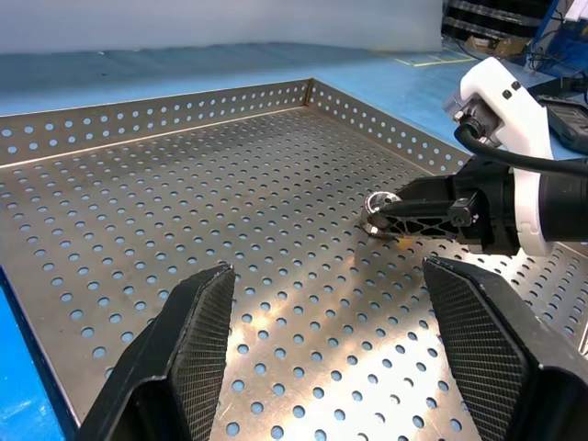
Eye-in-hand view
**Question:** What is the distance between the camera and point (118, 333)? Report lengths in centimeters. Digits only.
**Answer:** 19.6

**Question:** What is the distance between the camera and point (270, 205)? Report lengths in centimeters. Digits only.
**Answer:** 31.0

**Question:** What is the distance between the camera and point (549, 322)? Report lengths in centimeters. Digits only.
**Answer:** 25.4

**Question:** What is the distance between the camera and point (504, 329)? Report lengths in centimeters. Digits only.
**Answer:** 6.7

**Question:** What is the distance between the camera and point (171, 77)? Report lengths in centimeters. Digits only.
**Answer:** 47.2

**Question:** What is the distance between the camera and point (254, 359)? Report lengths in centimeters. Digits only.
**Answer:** 19.7

